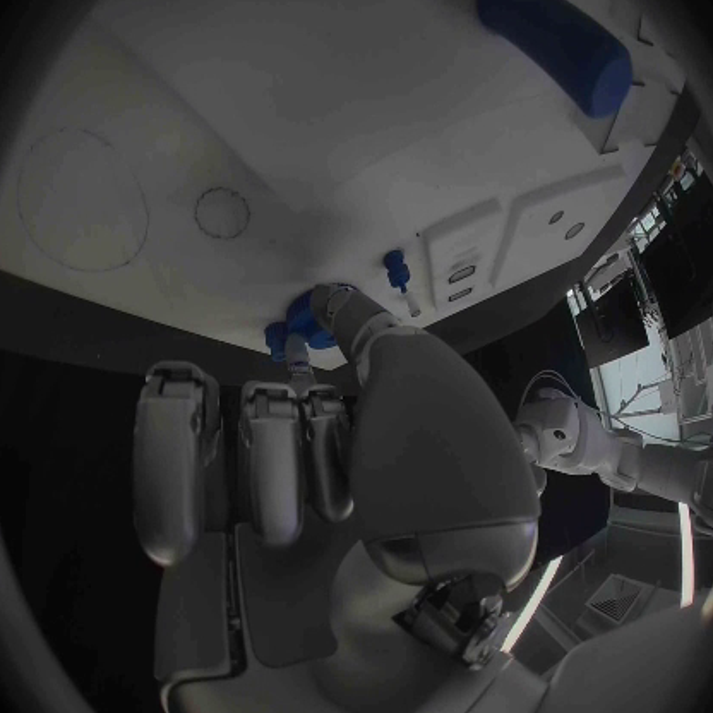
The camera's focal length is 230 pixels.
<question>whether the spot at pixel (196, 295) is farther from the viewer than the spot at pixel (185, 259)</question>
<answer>yep</answer>
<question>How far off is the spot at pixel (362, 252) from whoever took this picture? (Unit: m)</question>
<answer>0.133 meters</answer>
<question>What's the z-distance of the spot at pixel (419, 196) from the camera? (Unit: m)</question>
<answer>0.104 meters</answer>
